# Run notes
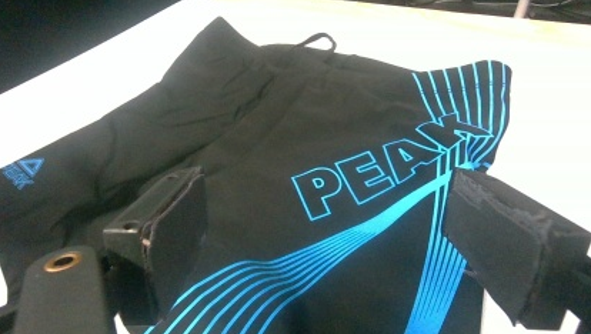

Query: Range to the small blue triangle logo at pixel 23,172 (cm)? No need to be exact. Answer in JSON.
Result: {"estimate_cm": 28}
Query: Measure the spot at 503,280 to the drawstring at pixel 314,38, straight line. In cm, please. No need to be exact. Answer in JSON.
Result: {"estimate_cm": 37}
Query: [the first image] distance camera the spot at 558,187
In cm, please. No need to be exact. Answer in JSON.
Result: {"estimate_cm": 20}
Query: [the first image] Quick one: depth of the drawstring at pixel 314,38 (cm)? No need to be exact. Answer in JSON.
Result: {"estimate_cm": 39}
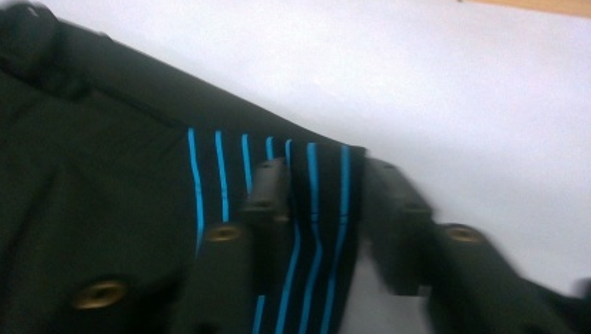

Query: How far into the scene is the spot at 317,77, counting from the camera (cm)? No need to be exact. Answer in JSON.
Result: {"estimate_cm": 15}
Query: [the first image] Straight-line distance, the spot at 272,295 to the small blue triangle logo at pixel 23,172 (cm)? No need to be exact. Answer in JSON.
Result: {"estimate_cm": 26}
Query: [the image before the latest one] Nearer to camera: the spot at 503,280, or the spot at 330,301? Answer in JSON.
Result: {"estimate": "spot at 503,280"}
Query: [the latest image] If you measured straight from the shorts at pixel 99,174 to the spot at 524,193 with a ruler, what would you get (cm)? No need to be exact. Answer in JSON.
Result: {"estimate_cm": 16}
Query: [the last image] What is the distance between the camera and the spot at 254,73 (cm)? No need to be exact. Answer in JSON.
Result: {"estimate_cm": 15}
